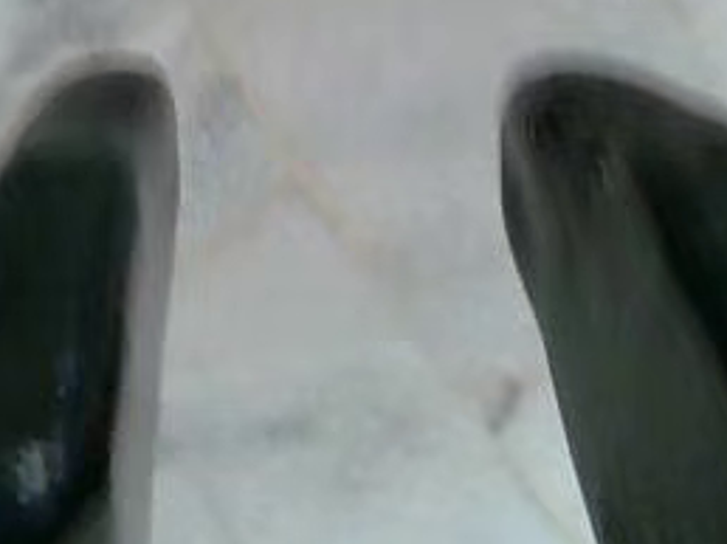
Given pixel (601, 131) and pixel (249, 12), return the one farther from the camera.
pixel (249, 12)
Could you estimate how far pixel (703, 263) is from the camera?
0.071 meters
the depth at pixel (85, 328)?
0.062 meters
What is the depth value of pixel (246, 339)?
0.687 meters
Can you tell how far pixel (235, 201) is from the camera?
0.700 meters
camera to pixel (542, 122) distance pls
0.089 meters
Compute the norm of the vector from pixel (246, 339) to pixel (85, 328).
0.628 meters
